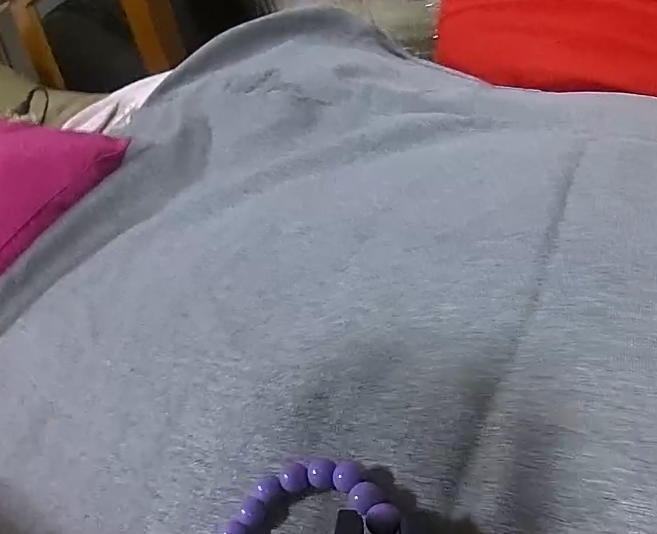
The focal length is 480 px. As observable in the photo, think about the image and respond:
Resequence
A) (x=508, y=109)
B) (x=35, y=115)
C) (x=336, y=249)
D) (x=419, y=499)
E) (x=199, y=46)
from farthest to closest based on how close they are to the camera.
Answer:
(x=199, y=46) → (x=35, y=115) → (x=508, y=109) → (x=336, y=249) → (x=419, y=499)

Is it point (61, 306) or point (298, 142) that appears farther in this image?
point (298, 142)

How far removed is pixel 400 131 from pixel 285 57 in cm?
20.3

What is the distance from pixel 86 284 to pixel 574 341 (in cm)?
30.8

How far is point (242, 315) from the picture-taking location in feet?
0.737

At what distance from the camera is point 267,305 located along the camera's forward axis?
0.225 meters

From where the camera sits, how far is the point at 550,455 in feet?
0.403

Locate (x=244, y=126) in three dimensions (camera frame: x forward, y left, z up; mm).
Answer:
(429, 78, 133)

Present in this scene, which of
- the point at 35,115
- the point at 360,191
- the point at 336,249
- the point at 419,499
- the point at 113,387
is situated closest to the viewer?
the point at 419,499

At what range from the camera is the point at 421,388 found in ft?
0.521

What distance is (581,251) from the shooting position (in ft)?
0.656

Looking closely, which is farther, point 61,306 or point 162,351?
point 61,306

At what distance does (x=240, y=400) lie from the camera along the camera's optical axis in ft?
0.590

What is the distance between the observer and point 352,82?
1.451ft

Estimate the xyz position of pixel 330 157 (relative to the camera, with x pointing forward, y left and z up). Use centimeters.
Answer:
(35.6, -0.1, 8.4)

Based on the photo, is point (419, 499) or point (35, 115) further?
point (35, 115)

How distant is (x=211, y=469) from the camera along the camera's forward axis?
6.20 inches

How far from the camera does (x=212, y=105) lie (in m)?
0.457

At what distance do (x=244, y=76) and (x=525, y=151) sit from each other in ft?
0.996

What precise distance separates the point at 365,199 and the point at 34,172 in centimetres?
29.7

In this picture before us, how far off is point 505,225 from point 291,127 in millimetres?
240

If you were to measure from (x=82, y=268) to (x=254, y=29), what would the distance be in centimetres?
34.4

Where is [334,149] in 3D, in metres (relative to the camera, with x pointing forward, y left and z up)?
(0.364, -0.003, 0.092)
